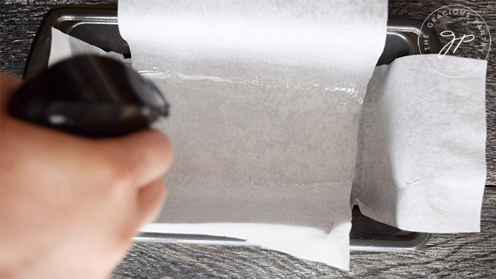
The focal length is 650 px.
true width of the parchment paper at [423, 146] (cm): 10.3
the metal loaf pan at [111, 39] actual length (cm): 26.7
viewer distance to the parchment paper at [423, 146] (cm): 38.1
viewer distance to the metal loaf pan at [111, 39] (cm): 41.8
